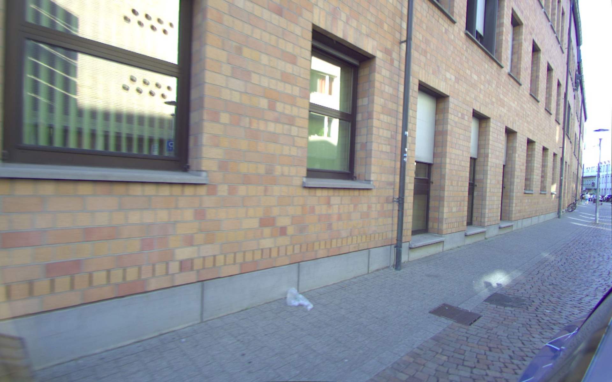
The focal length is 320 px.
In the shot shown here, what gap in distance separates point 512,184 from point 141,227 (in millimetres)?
12608

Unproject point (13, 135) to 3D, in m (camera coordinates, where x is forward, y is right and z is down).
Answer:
(2.53, -2.30, -0.40)

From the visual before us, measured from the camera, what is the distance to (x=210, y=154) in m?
3.32

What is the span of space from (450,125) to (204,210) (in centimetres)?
625

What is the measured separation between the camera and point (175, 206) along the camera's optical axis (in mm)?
3119

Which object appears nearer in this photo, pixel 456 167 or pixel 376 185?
pixel 376 185

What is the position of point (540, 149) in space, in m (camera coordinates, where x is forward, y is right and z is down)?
(13.65, 10.27, -1.58)

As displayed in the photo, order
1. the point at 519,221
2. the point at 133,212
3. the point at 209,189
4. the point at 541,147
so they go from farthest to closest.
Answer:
the point at 541,147 → the point at 519,221 → the point at 209,189 → the point at 133,212

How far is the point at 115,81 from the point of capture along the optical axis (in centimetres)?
319

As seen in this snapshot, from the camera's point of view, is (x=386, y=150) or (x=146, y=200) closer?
(x=146, y=200)

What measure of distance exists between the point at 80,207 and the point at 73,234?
0.69 ft

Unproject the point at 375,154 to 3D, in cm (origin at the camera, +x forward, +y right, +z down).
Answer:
(537, 124, -53)

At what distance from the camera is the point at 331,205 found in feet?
15.2

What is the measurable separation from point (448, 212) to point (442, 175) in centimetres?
87

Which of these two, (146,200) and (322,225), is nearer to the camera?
(146,200)

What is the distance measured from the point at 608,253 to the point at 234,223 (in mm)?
9469

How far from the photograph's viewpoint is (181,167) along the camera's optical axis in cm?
348

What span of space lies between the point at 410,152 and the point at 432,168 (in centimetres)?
179

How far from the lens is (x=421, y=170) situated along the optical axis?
25.5 feet

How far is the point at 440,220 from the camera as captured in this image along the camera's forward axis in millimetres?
7478

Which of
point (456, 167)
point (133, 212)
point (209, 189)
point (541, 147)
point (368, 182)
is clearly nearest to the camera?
point (133, 212)

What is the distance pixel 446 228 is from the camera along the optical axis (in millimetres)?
7458

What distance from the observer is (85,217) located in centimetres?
259
